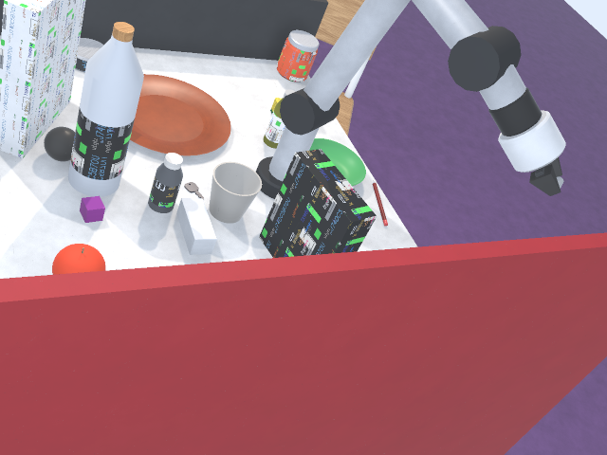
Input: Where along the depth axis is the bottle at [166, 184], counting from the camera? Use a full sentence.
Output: The bottle at [166, 184] sits 1.21 m from the camera.
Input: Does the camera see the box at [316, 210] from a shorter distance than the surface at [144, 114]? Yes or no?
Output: yes
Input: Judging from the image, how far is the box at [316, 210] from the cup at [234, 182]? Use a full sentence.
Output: The real-world distance between the box at [316, 210] and the cup at [234, 182] is approximately 0.23 m.
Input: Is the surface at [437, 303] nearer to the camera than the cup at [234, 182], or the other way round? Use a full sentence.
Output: Measured from the camera, the closer of the cup at [234, 182] and the surface at [437, 303] is the surface at [437, 303].
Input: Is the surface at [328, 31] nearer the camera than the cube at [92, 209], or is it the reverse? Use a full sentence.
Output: Between the surface at [328, 31] and the cube at [92, 209], the one closer to the camera is the cube at [92, 209].
